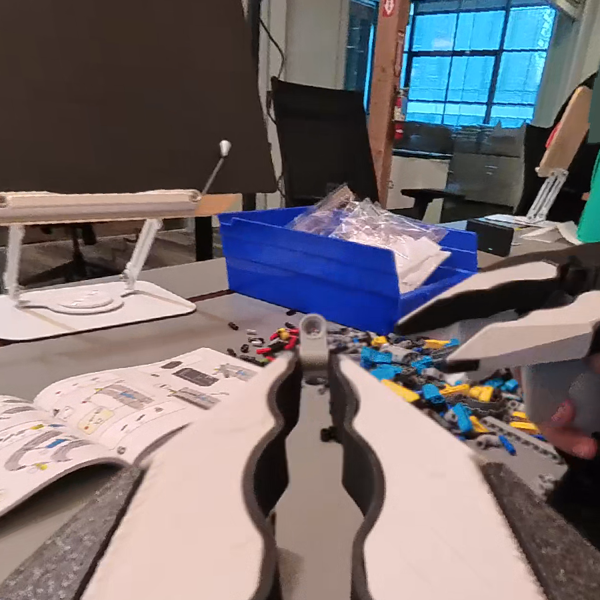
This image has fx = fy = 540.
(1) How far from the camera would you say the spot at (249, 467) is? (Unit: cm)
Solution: Roughly 9.0 centimetres.
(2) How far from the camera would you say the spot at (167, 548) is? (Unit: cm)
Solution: Roughly 7.3 centimetres.
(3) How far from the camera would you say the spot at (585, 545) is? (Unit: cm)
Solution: Roughly 7.1 centimetres.
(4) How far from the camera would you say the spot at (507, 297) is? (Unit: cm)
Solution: Roughly 27.6 centimetres.
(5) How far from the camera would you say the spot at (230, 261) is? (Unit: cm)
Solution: Roughly 76.4 centimetres.
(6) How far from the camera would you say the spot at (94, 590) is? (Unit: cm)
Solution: Roughly 6.7 centimetres.
